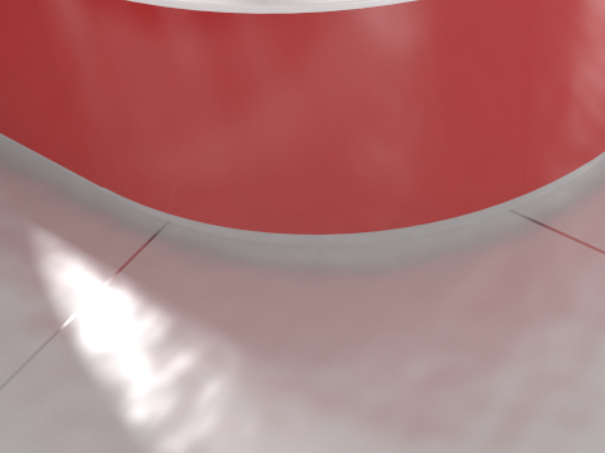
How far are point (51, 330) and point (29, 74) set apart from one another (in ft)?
2.27

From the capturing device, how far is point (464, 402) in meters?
2.79

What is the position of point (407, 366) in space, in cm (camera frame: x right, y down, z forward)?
(27, 36, 288)

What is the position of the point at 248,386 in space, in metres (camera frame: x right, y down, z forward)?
(-0.14, 0.41, 2.89)

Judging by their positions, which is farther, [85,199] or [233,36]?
[85,199]

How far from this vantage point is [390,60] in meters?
2.60

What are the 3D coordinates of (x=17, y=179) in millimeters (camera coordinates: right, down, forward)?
(-864, -143, 3459)

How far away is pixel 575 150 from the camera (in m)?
3.06

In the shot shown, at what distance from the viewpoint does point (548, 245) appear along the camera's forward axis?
309 cm

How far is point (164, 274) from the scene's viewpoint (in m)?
3.16

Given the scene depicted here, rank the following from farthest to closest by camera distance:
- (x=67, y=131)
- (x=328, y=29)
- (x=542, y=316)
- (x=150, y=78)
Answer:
(x=67, y=131) → (x=542, y=316) → (x=150, y=78) → (x=328, y=29)

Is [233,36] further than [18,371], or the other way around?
[18,371]

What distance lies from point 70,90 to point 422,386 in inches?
47.0

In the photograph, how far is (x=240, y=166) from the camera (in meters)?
2.91

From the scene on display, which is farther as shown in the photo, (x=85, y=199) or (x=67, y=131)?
(x=85, y=199)

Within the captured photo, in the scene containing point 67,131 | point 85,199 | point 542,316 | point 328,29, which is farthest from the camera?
point 85,199

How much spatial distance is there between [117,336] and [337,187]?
72cm

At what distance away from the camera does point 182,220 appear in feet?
10.7

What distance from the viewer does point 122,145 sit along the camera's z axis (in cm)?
303

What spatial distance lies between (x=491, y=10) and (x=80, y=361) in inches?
54.9

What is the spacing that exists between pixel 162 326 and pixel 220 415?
334 mm

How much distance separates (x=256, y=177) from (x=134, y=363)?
1.92 ft

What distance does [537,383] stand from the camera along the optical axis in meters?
2.81
